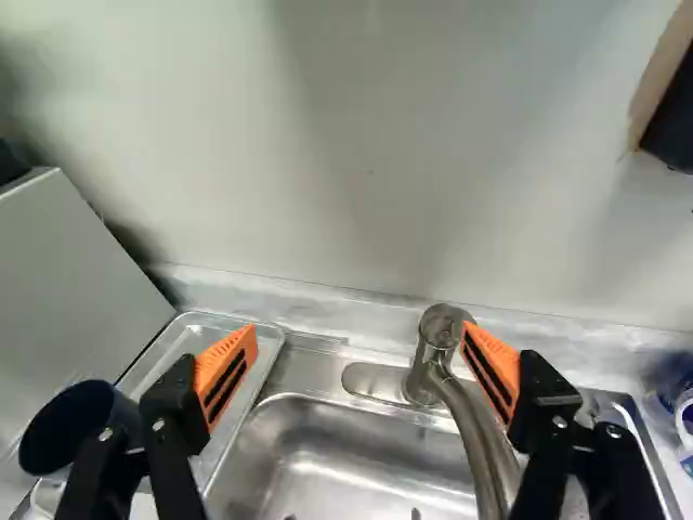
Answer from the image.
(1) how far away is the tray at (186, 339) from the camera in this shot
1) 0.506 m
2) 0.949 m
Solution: 1
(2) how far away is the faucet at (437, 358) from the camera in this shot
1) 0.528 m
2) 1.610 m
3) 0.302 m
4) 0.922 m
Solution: 3
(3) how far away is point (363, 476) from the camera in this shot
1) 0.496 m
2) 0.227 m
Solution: 1
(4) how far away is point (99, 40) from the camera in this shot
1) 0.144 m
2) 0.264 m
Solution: 2
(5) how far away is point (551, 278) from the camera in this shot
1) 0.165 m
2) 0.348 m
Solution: 2
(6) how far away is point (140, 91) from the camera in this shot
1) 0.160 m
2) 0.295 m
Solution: 2
